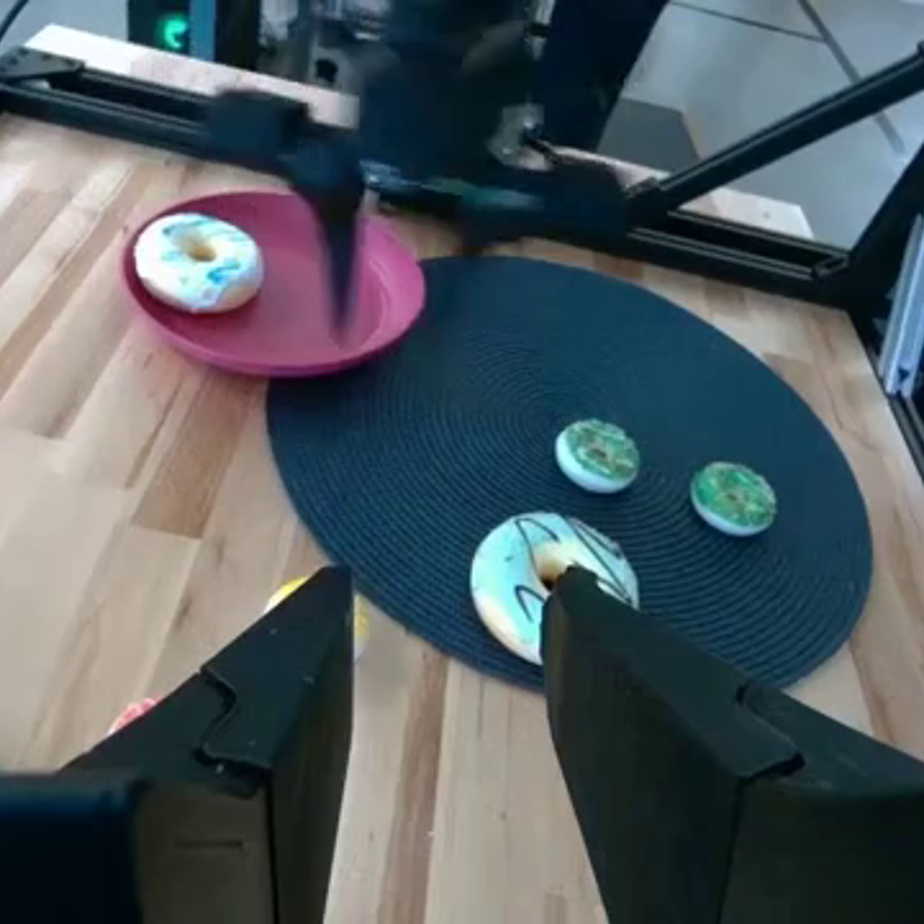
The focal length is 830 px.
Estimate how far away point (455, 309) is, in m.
0.595
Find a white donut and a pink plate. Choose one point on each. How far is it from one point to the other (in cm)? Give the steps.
White donut: at (196, 263), depth ≈ 52.7 cm
Pink plate: at (381, 324), depth ≈ 55.9 cm
Offset across the image ≈ 12.2 cm
Depth offset = 55.9 − 52.7 = 3.2 cm
Straight-line distance = √(offset across the image² + depth offset²) = √(12.2² + 3.2²) = 12.6 cm
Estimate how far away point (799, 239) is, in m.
0.728
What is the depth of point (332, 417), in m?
0.497
